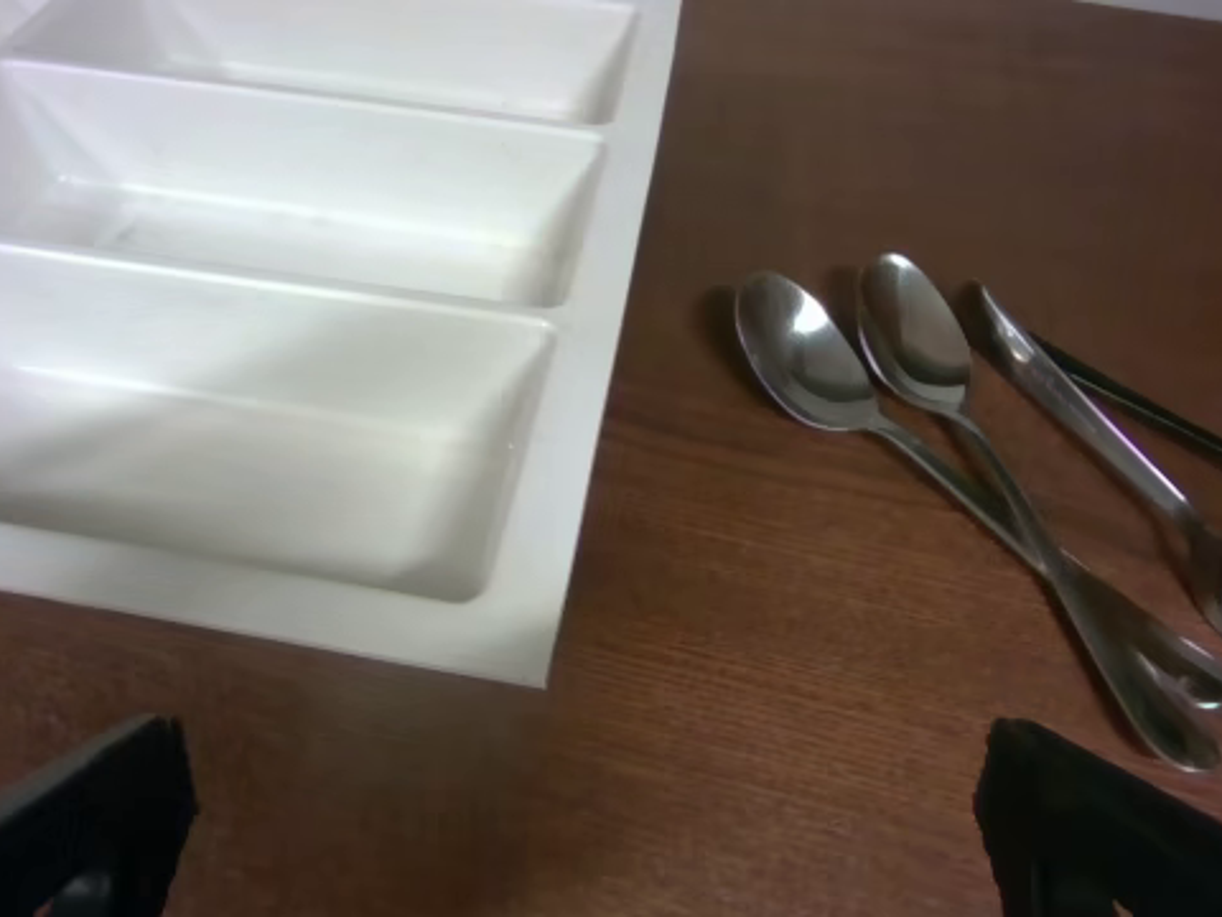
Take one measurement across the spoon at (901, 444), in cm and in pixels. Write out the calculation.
Real size ≈ 18.4 cm
Opposite edges: (739, 293), (1188, 711)
Size in pixels = sqrt((1188 - 739)^2 + (711 - 293)^2) = 613 px
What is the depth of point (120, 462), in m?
0.261
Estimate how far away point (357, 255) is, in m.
0.326
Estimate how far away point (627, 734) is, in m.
0.218
